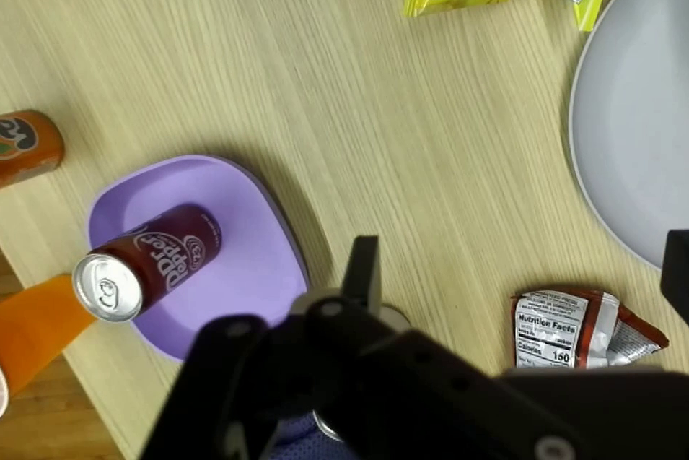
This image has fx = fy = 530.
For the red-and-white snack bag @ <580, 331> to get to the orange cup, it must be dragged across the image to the left.
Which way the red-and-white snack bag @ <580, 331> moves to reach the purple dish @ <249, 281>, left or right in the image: left.
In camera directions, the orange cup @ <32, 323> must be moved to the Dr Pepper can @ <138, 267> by 5.3 inches to the right, 2.3 inches up and 3.2 inches back.
